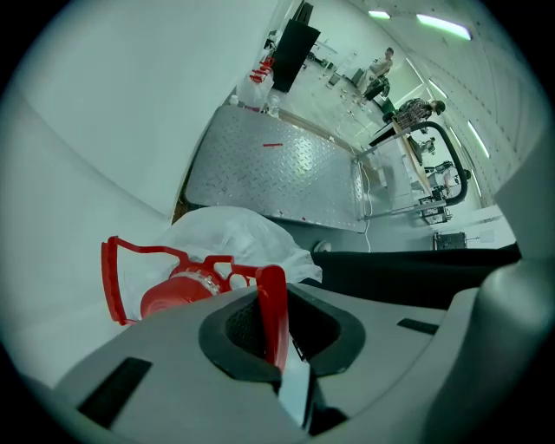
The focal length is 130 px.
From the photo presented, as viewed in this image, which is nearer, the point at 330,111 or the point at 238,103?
the point at 238,103

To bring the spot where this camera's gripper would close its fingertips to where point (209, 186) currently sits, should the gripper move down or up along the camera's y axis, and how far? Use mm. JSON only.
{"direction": "up", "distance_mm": 205}

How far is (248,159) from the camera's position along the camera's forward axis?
58.7 cm

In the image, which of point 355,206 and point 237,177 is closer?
point 237,177

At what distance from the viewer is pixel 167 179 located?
1.263ft

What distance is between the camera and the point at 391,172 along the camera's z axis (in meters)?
0.598

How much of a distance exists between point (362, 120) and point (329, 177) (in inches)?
125.57

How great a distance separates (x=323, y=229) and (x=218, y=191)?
27.86 inches

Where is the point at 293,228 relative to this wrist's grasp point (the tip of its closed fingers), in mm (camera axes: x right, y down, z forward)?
(98, -10, 697)

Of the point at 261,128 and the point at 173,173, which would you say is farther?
the point at 261,128

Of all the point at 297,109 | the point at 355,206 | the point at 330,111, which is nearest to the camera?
the point at 355,206

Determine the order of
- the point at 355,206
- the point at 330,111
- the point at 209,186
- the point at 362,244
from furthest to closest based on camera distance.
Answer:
the point at 330,111
the point at 362,244
the point at 355,206
the point at 209,186

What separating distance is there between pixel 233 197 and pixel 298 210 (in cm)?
31.6

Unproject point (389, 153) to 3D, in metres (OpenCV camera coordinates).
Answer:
(0.706, -0.423, 0.608)

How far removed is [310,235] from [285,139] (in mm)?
619

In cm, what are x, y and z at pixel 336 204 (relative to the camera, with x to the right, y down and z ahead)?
(35.7, -10.4, 74.1)

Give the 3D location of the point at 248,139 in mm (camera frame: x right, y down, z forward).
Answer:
(-145, -428, 604)

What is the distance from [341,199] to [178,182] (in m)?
0.871

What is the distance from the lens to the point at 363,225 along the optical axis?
812 millimetres

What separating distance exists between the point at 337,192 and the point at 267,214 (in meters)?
0.482

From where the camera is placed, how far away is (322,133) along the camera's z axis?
141.1 centimetres

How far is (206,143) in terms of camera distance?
0.526m

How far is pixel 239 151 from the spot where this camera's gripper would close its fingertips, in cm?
64.0

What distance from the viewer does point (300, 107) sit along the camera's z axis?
1.544 metres

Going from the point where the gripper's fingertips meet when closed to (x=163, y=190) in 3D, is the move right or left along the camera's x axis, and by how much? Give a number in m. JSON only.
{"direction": "left", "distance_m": 0.409}

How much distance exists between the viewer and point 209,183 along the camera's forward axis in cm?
51.2

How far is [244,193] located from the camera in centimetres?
56.0
